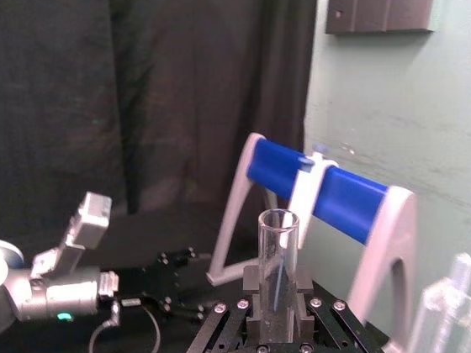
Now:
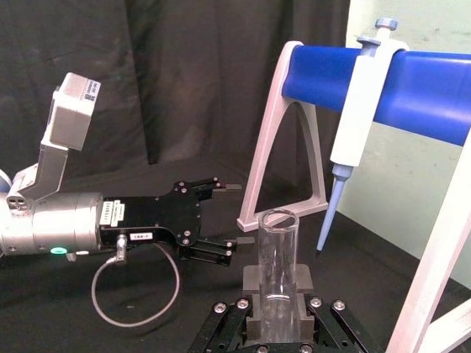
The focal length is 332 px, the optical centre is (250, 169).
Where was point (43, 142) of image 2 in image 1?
[67, 242]
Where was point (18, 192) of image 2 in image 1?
[40, 274]
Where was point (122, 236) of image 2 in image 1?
[116, 303]
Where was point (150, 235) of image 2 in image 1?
[137, 301]
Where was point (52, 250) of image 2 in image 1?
[58, 316]
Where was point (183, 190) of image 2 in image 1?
[165, 261]
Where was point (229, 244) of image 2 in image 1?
[200, 308]
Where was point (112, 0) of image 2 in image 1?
[104, 78]
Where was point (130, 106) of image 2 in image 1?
[114, 164]
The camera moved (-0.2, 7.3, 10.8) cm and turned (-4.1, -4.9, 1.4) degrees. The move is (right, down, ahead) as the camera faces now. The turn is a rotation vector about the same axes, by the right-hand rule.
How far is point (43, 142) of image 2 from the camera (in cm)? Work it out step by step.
Match in image 1: (67, 242)
Lens distortion: small
With the camera's turn undone = (67, 242) rotated by (4.1, 4.9, -1.4) degrees = (106, 219)
Parallax in y = 219 − 142 = 77 px
Pixels from centre = 219 − 169 = 50 px
Depth = (focal length × move down − pixels from centre × move ahead) ÷ parallax = (332 × 7.3 − 50 × 10.8) ÷ 77 = (2423.6 − 540) ÷ 77 = 1883.6 ÷ 77 = 24.5 cm
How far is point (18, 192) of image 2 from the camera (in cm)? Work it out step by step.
Match in image 1: (40, 274)
Lens distortion: small
With the camera's turn undone = (40, 274) rotated by (4.1, 4.9, -1.4) degrees = (84, 249)
Parallax in x = 84 − 18 = 66 px
Pixels from centre = 84 − 250 = -166 px
Depth = (focal length × move right − pixels from centre × move ahead) ÷ parallax = (332 × (-0.2) − (-166) × 10.8) ÷ 66 = (-66.4 − (-1792.8)) ÷ 66 = 1726.4 ÷ 66 = 26.2 cm
